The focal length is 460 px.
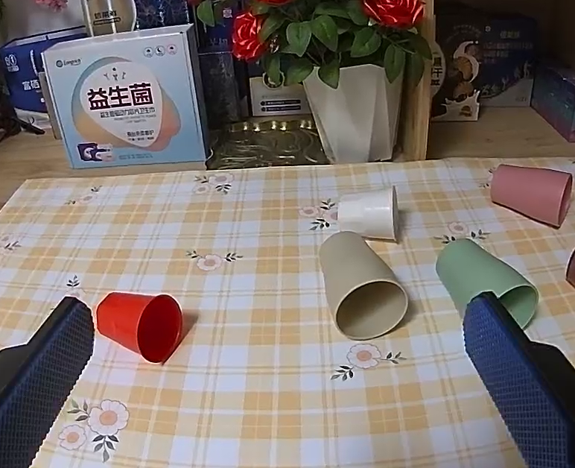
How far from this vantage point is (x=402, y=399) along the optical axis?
1.230ft

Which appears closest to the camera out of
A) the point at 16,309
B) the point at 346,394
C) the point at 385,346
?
the point at 346,394

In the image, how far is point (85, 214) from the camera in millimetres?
631

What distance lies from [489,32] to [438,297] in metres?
0.646

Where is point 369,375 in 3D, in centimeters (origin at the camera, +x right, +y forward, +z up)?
(7.3, 39.9, -13.0)

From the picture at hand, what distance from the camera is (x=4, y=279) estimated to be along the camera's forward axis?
51.3 centimetres

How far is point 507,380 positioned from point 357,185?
22.64 inches

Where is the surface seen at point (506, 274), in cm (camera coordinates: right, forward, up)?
(20.1, 38.9, -4.3)

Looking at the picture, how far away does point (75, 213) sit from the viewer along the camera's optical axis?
633mm

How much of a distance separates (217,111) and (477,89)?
1.726ft

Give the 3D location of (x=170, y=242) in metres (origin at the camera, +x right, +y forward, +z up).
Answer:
(-0.148, 0.572, -0.013)

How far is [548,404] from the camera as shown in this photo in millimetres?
74

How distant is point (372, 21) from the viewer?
0.525 meters

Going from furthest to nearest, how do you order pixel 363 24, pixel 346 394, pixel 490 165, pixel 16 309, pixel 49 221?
pixel 490 165 > pixel 49 221 > pixel 363 24 > pixel 16 309 > pixel 346 394

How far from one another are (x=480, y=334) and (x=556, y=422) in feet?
0.129

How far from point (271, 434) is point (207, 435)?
5.3cm

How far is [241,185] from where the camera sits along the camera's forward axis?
0.678 metres

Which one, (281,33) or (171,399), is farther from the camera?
(281,33)

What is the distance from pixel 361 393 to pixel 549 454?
0.328 m

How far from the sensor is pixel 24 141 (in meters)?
0.944

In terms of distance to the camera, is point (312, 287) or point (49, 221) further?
point (49, 221)

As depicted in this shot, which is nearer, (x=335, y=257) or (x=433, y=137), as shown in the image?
(x=335, y=257)

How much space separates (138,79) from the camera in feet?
2.317
